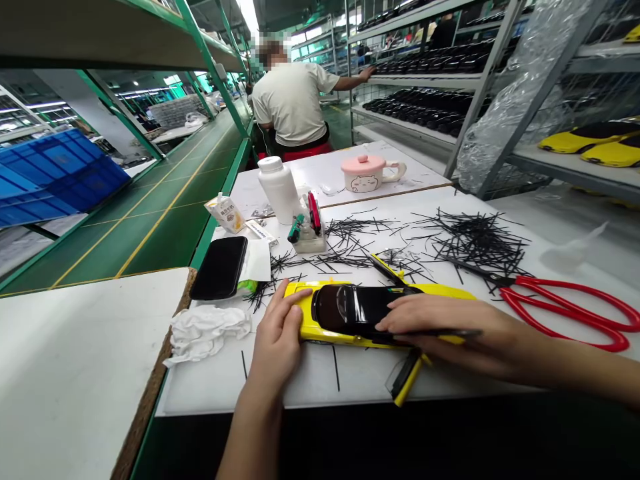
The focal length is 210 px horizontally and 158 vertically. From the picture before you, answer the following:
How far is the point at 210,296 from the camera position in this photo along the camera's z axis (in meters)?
0.320

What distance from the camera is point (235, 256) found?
0.377 m

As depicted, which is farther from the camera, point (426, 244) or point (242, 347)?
point (426, 244)

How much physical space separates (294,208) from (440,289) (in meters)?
0.311

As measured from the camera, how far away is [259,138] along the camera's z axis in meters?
1.720

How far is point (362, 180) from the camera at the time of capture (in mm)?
544

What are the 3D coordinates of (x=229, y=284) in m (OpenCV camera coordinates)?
(-0.151, 0.098, 0.331)

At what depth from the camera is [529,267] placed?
34.6cm

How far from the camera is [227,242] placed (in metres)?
0.413

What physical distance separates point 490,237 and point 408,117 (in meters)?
1.445

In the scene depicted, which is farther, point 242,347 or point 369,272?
point 369,272

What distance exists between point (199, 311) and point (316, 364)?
196 millimetres

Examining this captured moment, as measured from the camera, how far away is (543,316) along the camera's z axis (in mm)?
282

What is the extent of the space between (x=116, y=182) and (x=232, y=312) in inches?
48.81

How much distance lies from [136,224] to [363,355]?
0.829 meters

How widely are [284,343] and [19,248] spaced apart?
9.294 ft

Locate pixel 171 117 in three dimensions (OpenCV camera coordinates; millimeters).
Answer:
(-1766, -1934, 2274)

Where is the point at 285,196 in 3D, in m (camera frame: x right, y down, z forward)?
(-0.074, -0.118, 0.426)

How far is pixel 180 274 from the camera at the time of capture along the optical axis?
39.3cm

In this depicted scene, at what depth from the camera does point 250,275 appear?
1.120 feet
